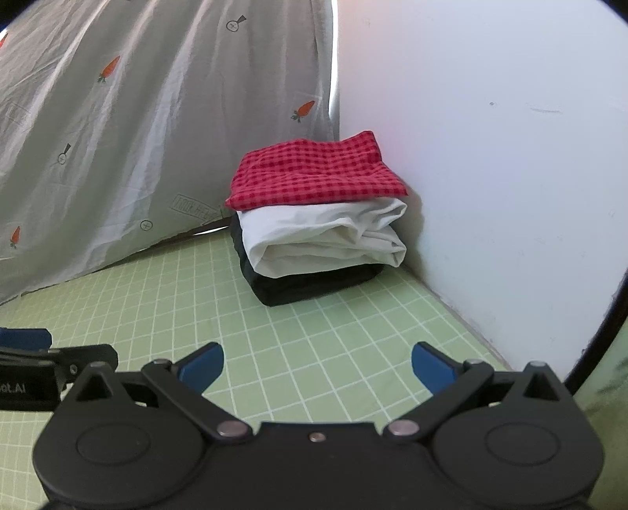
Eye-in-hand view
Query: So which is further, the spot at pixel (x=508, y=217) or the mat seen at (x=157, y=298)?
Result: mat seen at (x=157, y=298)
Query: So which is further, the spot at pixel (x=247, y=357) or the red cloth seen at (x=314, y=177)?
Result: red cloth seen at (x=314, y=177)
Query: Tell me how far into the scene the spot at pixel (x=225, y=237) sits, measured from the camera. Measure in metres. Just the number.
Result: 0.671
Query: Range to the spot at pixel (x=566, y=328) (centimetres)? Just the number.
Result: 22.0
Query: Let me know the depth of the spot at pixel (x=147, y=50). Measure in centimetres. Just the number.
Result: 39.3
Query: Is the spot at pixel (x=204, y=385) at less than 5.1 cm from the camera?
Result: Nope.
